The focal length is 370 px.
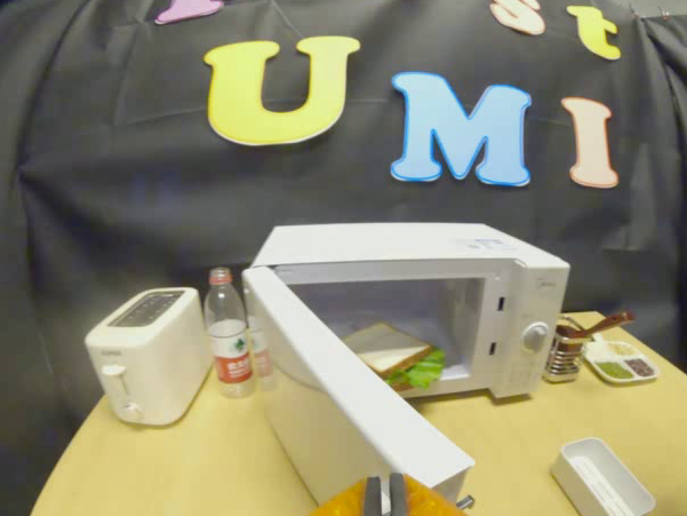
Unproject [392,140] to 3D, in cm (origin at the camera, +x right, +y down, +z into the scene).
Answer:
(10.6, -31.6, 81.2)

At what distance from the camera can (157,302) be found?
0.569 m

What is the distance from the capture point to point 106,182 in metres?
0.697

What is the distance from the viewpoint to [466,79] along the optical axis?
797 millimetres

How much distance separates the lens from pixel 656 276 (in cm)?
85.3

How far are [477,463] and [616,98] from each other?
3.974 feet

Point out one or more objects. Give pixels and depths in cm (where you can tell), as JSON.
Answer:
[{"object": "table", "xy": [154, 492], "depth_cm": 33.1}, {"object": "white tray", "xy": [602, 486]}, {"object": "microwave oven", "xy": [452, 286]}, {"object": "sandwich", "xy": [400, 355], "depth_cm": 57.8}]

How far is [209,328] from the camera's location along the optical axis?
55.0cm

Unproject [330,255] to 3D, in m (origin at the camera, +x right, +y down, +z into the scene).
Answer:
(-0.017, -0.004, 0.477)

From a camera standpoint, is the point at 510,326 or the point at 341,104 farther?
the point at 341,104

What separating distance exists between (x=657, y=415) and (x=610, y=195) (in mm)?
732

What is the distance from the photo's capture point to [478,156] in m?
0.859

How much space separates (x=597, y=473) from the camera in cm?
32.1

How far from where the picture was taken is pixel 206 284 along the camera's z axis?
0.783m

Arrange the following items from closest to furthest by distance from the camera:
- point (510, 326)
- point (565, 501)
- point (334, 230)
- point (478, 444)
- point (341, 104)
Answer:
point (565, 501) < point (478, 444) < point (510, 326) < point (334, 230) < point (341, 104)

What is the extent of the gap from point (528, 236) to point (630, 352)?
43.4 centimetres

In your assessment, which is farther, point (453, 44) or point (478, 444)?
point (453, 44)

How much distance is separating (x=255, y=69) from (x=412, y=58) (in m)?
0.369
